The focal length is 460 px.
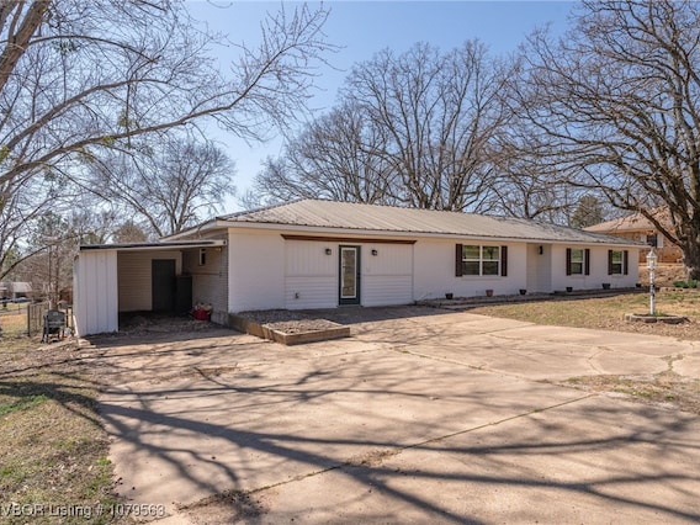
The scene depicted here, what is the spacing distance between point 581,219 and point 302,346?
39.7m

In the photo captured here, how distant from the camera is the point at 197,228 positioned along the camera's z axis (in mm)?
12571

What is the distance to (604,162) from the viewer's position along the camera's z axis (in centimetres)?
1517

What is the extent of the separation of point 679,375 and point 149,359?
7862mm

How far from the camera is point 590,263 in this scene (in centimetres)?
2056

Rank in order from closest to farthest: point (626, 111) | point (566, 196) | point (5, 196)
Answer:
point (5, 196) < point (626, 111) < point (566, 196)

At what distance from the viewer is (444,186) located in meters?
33.8

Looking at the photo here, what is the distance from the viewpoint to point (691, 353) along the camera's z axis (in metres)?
7.24

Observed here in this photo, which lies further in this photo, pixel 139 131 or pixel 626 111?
pixel 626 111

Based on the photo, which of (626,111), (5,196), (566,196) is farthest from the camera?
(566,196)

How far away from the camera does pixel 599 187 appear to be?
1600 cm

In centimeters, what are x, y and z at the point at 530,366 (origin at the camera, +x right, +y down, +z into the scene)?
(262, 151, 657)

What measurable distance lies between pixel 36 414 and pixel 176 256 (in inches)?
443

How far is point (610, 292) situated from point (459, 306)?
9.34 meters

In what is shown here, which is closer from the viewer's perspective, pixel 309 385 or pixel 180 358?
pixel 309 385

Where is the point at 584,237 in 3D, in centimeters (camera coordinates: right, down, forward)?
(1053, -114, 2024)

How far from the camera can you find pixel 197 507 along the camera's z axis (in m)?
2.91

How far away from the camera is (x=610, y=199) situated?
16.9m

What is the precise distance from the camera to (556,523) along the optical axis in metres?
2.60

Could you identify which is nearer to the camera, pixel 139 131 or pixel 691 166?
pixel 139 131

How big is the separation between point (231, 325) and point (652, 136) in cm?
1435

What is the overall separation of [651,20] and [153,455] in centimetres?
1724

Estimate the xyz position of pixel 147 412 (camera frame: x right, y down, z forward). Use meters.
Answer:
(-2.11, 1.56, 4.88)
